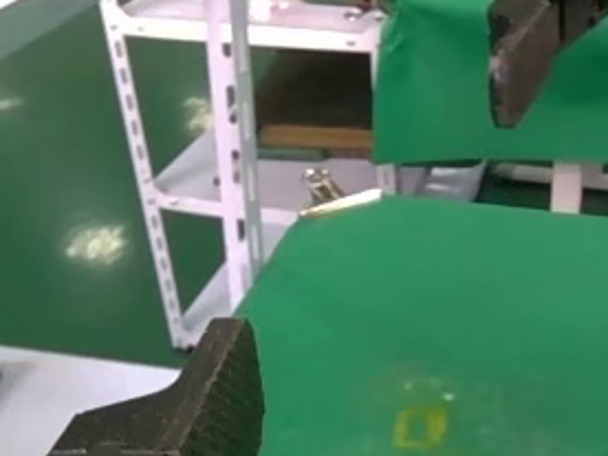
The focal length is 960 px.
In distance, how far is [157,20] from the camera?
4.943 feet

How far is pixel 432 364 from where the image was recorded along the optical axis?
625 mm

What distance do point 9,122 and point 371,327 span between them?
2.25 m

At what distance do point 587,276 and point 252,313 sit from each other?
0.25 m

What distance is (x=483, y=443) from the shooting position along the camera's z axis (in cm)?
55.9

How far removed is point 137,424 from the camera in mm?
130

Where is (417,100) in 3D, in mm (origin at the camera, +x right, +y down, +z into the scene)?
(159, -174, 1318)

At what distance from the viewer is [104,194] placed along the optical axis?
235.9 centimetres

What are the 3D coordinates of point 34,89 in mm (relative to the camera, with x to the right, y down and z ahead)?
(-732, -384, 2917)

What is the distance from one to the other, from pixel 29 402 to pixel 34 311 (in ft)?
4.00

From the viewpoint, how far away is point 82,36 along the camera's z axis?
10.791ft

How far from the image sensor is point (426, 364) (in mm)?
625

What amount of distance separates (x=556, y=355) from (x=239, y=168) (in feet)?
0.84

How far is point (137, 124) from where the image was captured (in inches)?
66.29

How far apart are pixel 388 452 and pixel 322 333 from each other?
4.93 inches

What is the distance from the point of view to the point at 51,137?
2.64m

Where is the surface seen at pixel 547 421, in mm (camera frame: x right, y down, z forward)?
(150, 120, 570)
